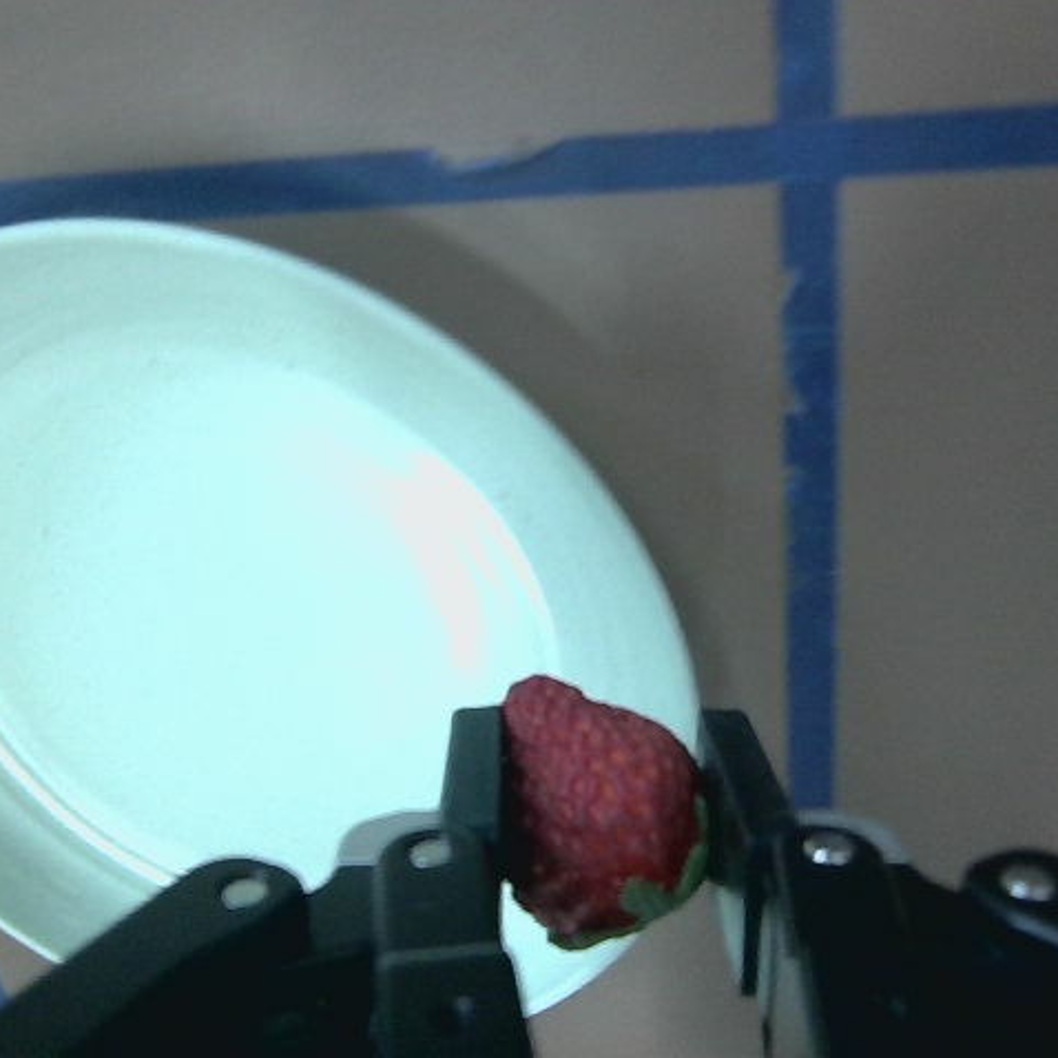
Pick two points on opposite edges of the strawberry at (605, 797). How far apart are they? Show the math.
Physical size ≈ 3.0 cm
Endpoints: (605, 704), (605, 937)
Size in the image = 937 - 704 = 233 px
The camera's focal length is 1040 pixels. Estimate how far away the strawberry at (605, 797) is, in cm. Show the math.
Depth = focal length × physical size / size in the image = 1040 × 3.0 / 233 = 13.4 cm
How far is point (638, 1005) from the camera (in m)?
0.262
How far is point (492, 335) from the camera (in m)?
0.191
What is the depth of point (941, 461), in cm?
18.7
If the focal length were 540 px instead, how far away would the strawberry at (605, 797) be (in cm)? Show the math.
Depth = focal length × physical size / size in the image = 540 × 3.0 / 233 = 7.0 cm
